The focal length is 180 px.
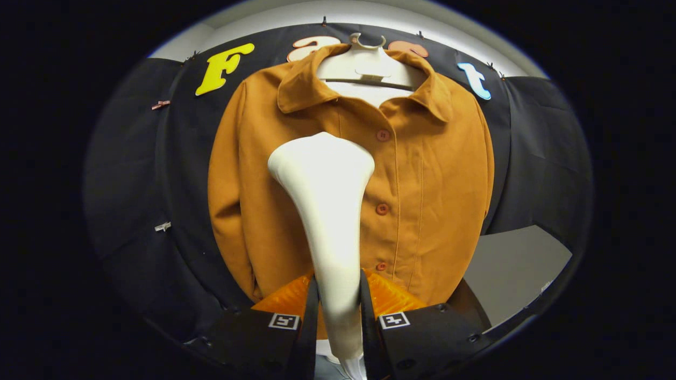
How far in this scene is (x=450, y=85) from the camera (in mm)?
191

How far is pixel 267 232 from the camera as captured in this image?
0.683 ft

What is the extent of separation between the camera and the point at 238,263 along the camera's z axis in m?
0.216

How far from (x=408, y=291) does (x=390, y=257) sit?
0.096 metres

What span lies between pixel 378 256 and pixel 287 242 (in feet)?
0.411

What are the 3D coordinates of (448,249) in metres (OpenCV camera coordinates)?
(0.170, 0.103, 0.218)

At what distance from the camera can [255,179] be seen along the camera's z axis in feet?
0.646

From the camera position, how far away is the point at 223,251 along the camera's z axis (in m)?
0.206

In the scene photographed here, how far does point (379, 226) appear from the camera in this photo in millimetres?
215

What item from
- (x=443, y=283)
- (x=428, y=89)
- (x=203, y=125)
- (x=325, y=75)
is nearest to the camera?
(x=428, y=89)

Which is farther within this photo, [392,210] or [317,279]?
[392,210]

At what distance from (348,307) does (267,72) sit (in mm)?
331

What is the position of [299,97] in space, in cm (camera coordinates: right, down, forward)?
(-4.4, -12.0, 17.0)

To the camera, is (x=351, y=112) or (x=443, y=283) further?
(x=443, y=283)

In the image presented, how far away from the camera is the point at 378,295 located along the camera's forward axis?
0.298 ft

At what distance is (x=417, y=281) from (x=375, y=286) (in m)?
0.186

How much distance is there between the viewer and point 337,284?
0.349 feet
